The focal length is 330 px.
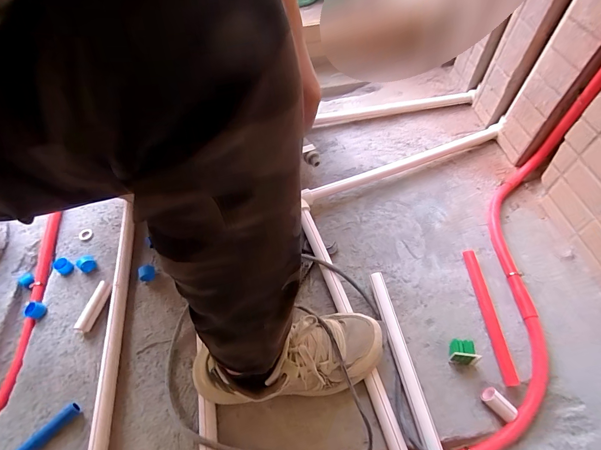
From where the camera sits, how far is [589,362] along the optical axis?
0.520m

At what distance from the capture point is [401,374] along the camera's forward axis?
0.517 meters

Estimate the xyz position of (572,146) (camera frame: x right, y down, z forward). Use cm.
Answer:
(48.7, -14.0, 58.7)

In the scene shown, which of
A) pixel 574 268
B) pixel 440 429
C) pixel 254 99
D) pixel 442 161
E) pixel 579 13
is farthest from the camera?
pixel 442 161

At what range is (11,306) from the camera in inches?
25.16

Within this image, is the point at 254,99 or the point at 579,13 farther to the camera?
the point at 579,13

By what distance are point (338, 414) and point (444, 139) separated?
2.194ft

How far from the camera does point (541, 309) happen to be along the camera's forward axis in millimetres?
573

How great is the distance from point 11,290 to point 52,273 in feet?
0.264

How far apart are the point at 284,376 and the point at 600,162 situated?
611 mm

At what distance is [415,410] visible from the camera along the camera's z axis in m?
0.487

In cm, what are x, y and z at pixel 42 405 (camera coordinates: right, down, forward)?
(-41.8, 29.4, 53.1)

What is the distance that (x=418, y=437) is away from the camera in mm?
470

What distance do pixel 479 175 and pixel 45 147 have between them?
0.779m

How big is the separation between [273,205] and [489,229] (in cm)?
59.2

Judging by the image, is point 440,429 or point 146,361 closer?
point 440,429

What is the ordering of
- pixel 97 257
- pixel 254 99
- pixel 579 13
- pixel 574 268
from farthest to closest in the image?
pixel 97 257, pixel 574 268, pixel 579 13, pixel 254 99

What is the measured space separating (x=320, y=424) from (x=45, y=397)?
449 mm

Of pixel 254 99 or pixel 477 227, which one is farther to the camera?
pixel 477 227

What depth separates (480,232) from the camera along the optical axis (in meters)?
0.659

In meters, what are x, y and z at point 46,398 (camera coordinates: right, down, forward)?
(-0.415, 0.284, 0.536)

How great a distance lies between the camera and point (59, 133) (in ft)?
0.695

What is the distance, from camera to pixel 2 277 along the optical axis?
661 mm
